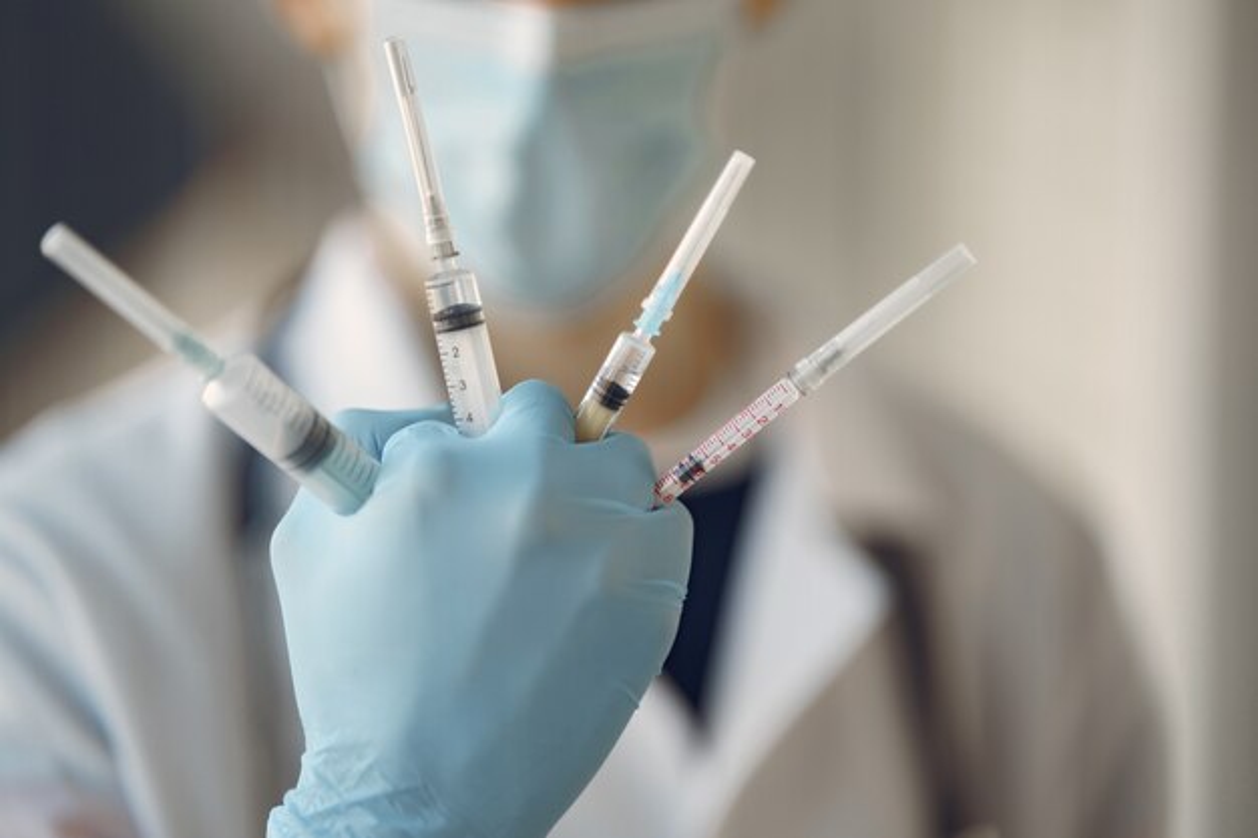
<question>How far away from the viewer does the syringe at <449, 272> sit? Round it.</question>
<answer>19in from the camera.</answer>
<question>What distance is the syringe barrel at <292, 433> from the camera at? Round it.</question>
<answer>Around 18in.</answer>
<question>The clear plastic needle cap at <694, 246> — how long is it? Round it.</question>
<answer>Roughly 2in at its longest.</answer>
